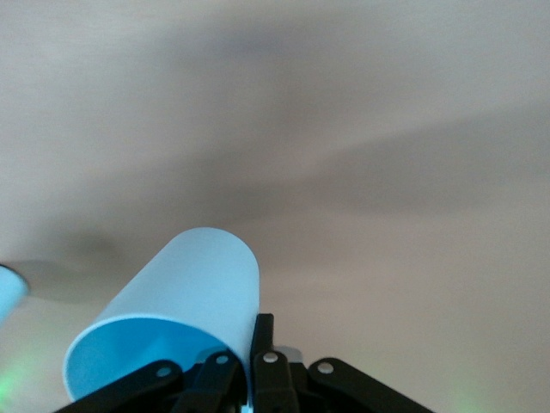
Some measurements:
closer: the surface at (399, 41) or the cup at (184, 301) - the cup at (184, 301)
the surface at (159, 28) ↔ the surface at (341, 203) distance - 196 mm
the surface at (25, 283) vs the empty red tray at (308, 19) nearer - not visible
